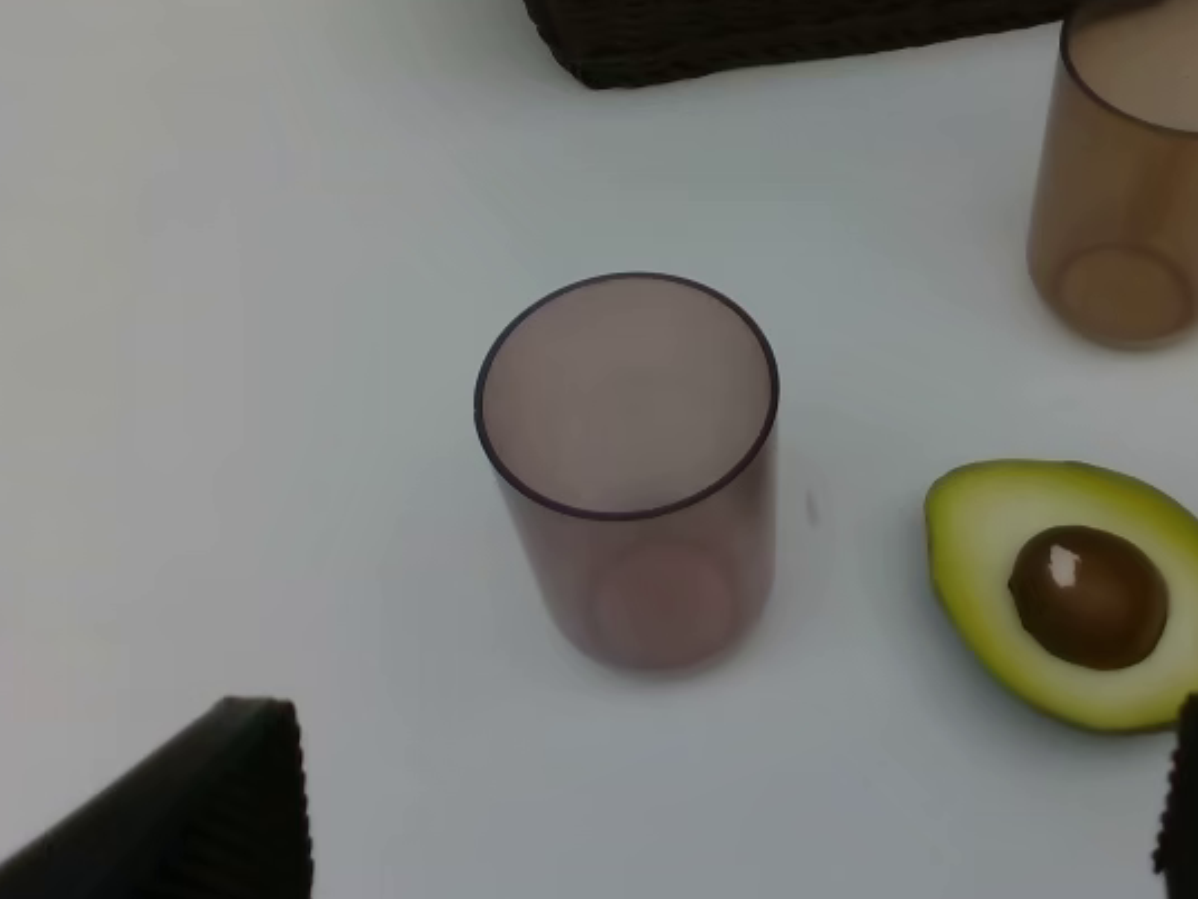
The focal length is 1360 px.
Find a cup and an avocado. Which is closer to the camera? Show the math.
Cup: pixel (626, 470), depth ≈ 39.7 cm
Avocado: pixel (1091, 589), depth ≈ 34.1 cm
Depths: 34.1 < 39.7
Closer to the camera: avocado
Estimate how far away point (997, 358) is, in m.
0.44
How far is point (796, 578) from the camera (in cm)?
39.9
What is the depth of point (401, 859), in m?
0.36
